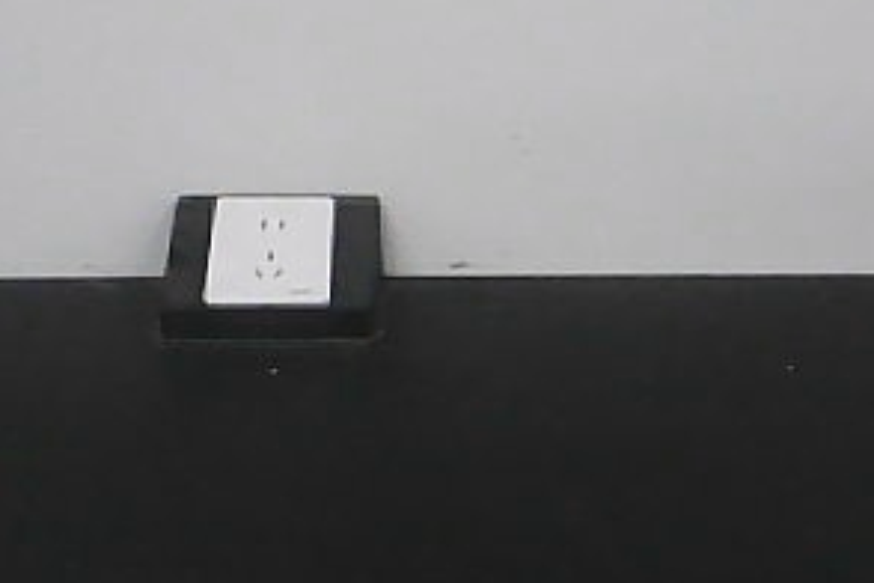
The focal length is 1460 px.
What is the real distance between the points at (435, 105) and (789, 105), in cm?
25.3
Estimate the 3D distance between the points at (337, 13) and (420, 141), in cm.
11.1
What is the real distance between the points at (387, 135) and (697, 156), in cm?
22.4
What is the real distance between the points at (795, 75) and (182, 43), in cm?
42.9
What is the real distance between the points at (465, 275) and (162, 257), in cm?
22.5
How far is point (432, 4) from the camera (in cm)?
101.2
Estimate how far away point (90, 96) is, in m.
1.03
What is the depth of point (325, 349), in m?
1.00
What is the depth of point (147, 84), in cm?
102.7
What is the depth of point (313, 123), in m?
1.05
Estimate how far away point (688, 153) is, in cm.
105.9
